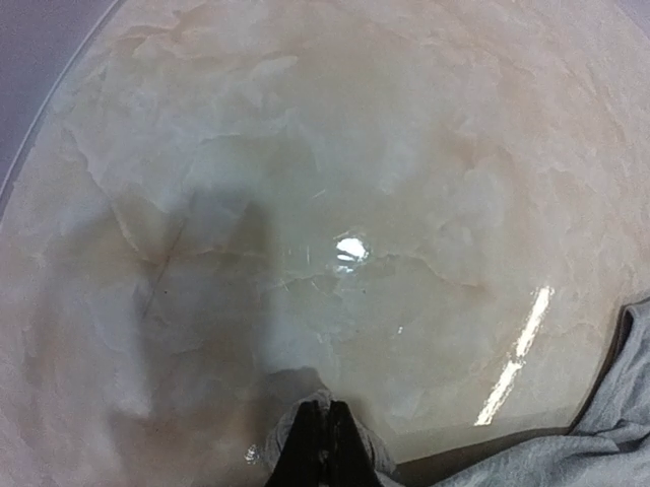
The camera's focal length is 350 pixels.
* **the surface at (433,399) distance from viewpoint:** 12 centimetres.
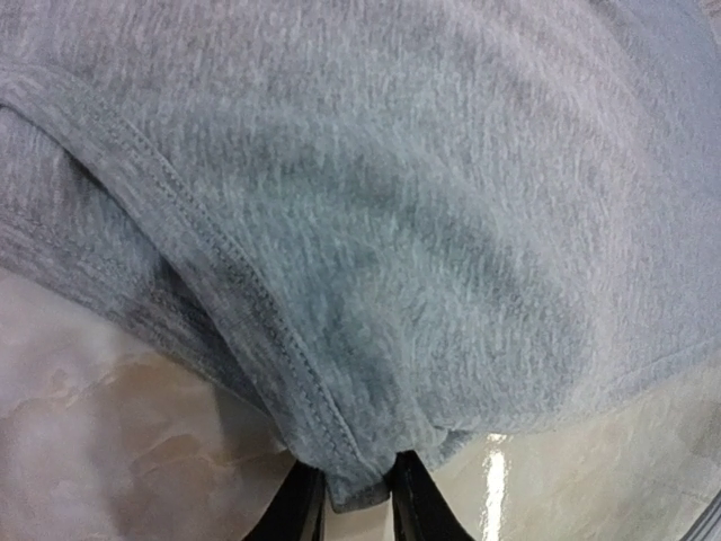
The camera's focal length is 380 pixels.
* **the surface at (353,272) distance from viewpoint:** 10 centimetres.
